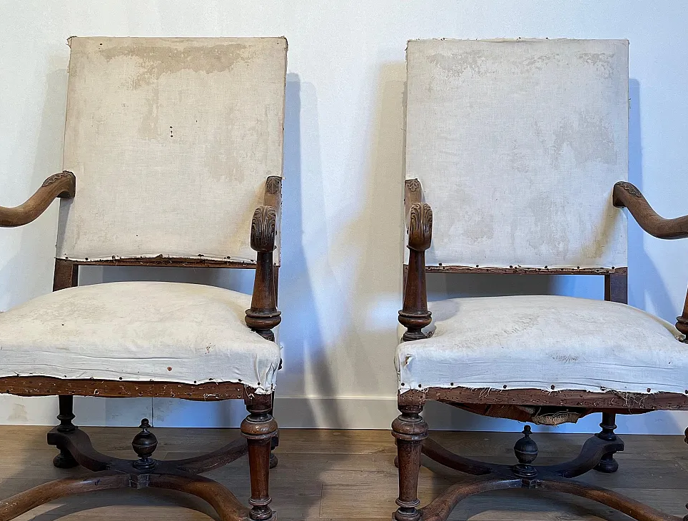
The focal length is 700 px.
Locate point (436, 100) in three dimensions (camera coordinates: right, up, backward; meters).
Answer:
(0.24, 0.41, -1.81)

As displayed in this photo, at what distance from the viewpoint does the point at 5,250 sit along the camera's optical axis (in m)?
2.13

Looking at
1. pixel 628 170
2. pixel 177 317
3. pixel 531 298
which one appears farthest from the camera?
pixel 628 170

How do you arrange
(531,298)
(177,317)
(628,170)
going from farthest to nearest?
1. (628,170)
2. (531,298)
3. (177,317)

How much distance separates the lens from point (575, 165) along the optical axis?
1.78 m

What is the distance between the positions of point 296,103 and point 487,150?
0.61m

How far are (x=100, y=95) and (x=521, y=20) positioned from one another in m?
1.21

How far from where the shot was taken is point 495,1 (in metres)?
2.05

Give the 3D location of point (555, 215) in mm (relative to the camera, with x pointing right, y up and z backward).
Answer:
(531, 112, -1772)

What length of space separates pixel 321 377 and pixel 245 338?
2.78ft

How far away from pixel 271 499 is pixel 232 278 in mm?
754

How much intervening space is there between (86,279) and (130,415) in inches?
17.5

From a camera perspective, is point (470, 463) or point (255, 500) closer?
point (255, 500)

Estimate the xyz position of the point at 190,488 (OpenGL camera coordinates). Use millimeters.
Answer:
(-344, -511, -1581)

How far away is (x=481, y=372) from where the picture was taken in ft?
4.41

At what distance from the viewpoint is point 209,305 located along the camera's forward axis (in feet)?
4.76

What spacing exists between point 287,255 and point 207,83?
22.5 inches

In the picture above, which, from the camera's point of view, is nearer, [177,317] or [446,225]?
[177,317]

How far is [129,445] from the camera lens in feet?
6.60

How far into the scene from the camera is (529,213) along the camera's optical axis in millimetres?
1774

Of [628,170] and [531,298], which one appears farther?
[628,170]

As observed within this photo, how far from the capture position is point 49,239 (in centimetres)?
213

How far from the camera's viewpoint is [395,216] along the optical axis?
2118 millimetres
